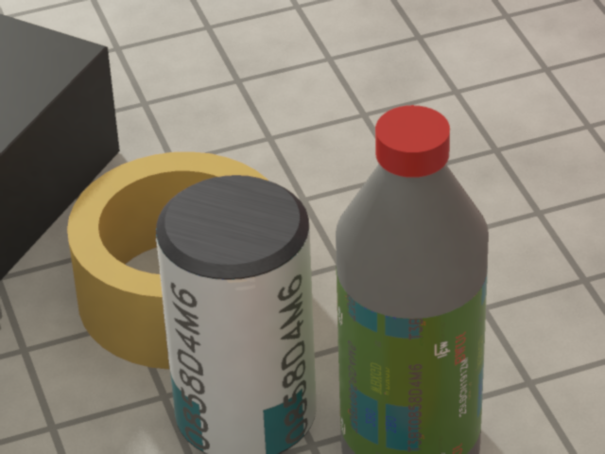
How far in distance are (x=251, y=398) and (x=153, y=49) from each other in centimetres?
32.8

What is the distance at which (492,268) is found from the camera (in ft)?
3.394

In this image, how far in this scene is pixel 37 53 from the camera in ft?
3.481

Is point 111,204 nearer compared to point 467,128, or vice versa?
point 111,204

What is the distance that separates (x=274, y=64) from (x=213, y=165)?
6.12 inches

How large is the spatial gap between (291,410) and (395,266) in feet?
0.394

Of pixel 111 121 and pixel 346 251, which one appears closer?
pixel 346 251

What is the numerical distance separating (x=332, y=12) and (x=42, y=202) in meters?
0.240

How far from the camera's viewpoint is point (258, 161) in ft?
3.618

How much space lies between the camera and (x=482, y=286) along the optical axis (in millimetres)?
864

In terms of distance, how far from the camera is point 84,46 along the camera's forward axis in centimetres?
106.4

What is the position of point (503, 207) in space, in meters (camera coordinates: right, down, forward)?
(0.104, -0.010, 1.069)

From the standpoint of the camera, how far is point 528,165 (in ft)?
3.588

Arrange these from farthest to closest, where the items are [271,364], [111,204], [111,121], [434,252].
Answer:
[111,121]
[111,204]
[271,364]
[434,252]

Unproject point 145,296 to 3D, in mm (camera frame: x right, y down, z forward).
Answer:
(-73, 32, 958)

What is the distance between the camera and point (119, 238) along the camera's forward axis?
3.383 ft

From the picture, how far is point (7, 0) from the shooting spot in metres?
1.221

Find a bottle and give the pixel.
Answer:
(411, 298)
